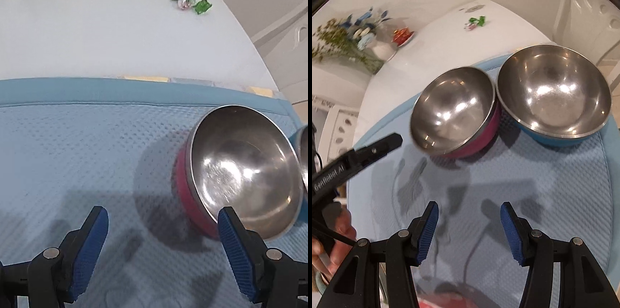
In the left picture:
> What is the true 3D distance from point <87, 268> to the glossy white dining table at <49, 22>? Measure in cm.
32.6 cm
> Guess how far the glossy white dining table at <49, 22> is from the lens. Measure in cm.
25.6 cm
> Quick check: how far is point <263, 262> from point <235, 265>? Measure in cm.
1.8 cm
> Depth to point <36, 263>, please. Measure in cm.
6.6 cm
> Okay, point <205, 69> versus point <87, 268>: which one's closer to the camera?
point <87, 268>
